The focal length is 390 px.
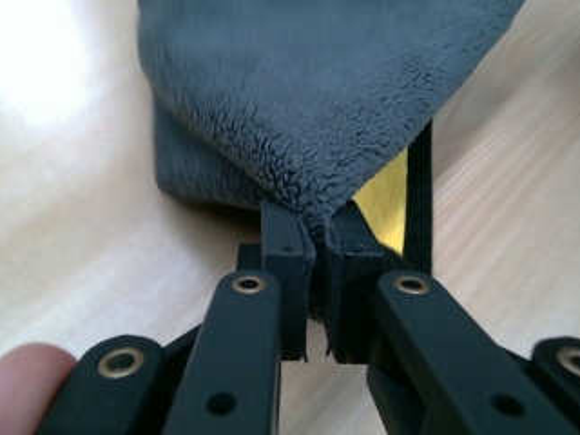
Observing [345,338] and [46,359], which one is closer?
[46,359]

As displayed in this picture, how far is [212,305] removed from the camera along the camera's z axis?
0.222 feet

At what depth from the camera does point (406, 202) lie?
0.540 feet

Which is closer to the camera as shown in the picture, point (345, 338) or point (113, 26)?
point (345, 338)

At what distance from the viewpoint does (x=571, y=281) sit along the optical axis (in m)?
0.17

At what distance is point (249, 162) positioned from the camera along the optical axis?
103 mm

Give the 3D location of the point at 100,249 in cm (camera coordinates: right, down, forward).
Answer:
(-7.0, 1.2, 14.0)

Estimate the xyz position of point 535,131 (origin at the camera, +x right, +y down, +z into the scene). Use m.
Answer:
(0.125, -0.044, 0.207)

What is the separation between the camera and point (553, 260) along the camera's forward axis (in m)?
0.17

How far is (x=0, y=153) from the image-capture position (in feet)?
0.50

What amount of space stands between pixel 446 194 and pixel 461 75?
0.190 feet

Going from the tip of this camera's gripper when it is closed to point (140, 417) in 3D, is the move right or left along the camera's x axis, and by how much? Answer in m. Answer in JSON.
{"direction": "left", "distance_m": 0.023}

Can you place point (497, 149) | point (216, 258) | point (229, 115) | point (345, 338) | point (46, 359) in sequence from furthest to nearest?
point (497, 149)
point (216, 258)
point (229, 115)
point (345, 338)
point (46, 359)

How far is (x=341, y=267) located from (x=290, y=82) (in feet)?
0.24

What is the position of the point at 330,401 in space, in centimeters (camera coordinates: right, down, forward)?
(1.3, 6.0, 12.8)

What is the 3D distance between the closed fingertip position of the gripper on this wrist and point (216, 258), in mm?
48

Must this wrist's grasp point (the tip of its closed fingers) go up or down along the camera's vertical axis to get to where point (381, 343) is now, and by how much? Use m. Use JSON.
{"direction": "down", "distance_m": 0.022}

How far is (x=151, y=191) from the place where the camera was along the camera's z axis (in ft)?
0.51

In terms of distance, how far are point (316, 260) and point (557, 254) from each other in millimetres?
136

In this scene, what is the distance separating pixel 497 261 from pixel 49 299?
0.17m

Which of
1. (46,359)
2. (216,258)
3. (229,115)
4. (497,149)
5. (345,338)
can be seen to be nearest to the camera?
(46,359)

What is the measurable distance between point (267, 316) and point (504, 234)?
0.468 feet

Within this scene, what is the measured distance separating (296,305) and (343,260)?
13 millimetres

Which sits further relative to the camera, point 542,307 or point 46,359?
point 542,307

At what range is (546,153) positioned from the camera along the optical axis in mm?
200

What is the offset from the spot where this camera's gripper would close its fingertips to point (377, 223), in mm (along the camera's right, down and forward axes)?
(28, 0, 29)

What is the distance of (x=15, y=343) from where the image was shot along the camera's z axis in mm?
120
